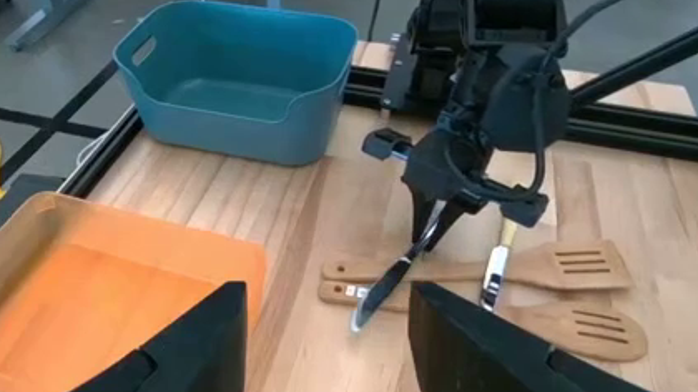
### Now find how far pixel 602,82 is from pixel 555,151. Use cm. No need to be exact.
10 cm.

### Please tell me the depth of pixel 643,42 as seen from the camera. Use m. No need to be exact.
2.85 m.

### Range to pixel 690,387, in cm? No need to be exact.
49 cm.

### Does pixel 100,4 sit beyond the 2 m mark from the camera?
Yes.

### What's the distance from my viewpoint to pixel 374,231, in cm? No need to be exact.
60 cm.

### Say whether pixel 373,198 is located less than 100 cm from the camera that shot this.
Yes.

